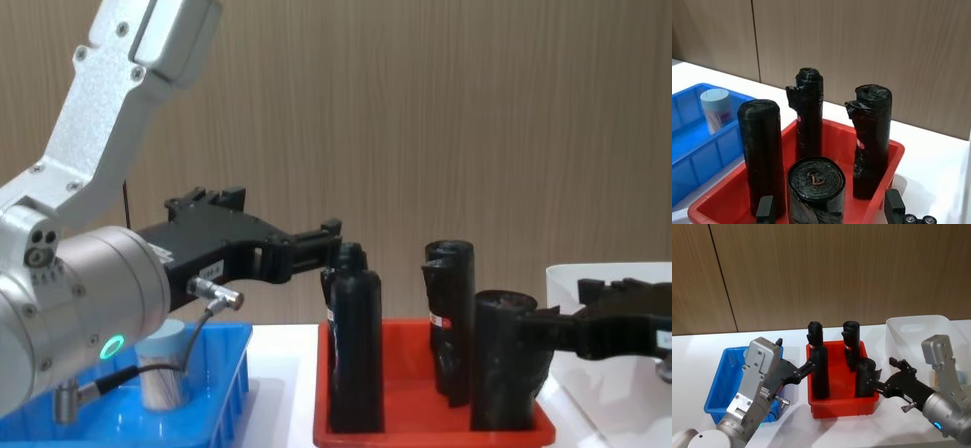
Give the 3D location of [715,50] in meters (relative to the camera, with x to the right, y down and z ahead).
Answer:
(-0.297, -0.174, 0.761)

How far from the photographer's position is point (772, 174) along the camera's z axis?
1.034 ft

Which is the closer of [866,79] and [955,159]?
[955,159]

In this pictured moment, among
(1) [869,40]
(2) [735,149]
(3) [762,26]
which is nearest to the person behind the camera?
(2) [735,149]

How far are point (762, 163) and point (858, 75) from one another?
0.343 metres

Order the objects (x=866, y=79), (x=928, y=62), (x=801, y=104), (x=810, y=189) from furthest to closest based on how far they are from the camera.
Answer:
(x=866, y=79) → (x=928, y=62) → (x=801, y=104) → (x=810, y=189)

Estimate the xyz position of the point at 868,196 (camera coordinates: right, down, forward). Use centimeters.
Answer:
(6.6, 12.0, 37.9)

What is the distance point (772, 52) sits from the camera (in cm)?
67.0

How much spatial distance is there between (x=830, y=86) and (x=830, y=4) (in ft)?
0.589

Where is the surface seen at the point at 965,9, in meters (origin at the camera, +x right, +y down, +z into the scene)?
(0.233, -0.166, 0.435)

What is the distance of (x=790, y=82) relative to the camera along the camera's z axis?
685 mm

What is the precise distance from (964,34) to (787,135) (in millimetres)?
339

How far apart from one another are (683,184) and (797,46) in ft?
1.261

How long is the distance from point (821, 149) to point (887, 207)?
285 mm

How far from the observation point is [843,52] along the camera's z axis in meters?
0.575

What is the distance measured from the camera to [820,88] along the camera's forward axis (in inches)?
14.94

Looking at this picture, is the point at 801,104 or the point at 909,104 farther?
the point at 909,104

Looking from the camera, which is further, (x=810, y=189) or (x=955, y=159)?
(x=955, y=159)

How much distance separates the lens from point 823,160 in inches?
8.44

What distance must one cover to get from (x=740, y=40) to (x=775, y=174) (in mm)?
489

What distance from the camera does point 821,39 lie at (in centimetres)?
58.6

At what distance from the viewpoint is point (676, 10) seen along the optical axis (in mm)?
759

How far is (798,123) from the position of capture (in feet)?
1.345
